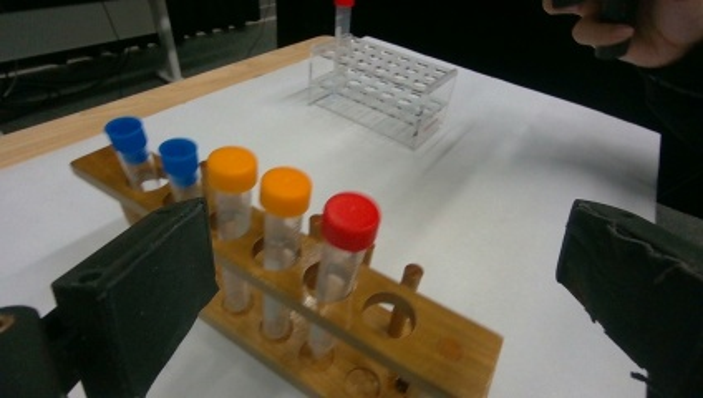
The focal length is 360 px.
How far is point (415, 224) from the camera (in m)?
0.32
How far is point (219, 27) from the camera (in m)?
2.33
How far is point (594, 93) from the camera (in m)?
0.79
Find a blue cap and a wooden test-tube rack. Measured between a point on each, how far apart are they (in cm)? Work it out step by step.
Blue cap: pixel (179, 148), depth: about 16.5 cm
Wooden test-tube rack: pixel (428, 357), depth: about 13.7 cm
Offset across the image: about 13.7 cm
Depth offset = 16.5 - 13.7 = 2.8 cm
Straight-line distance = sqrt(offset across the image^2 + depth offset^2) = sqrt(13.7^2 + 2.8^2) = 14.0 cm
